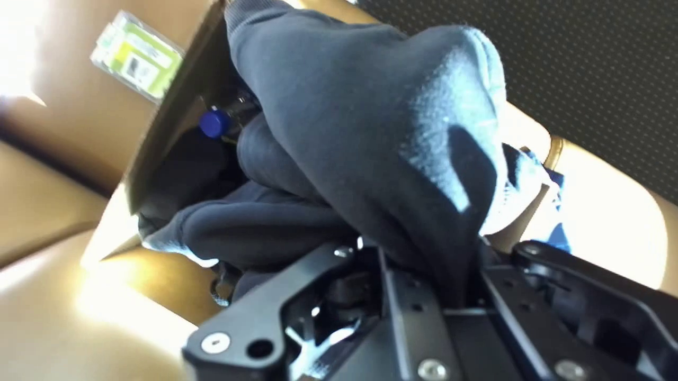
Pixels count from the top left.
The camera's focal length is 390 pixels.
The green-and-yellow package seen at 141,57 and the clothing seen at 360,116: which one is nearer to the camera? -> The clothing
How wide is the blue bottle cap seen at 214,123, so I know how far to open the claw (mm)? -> 33mm
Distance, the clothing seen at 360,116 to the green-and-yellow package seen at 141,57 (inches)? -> 24.4in
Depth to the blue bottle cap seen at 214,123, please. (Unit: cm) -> 44.8cm
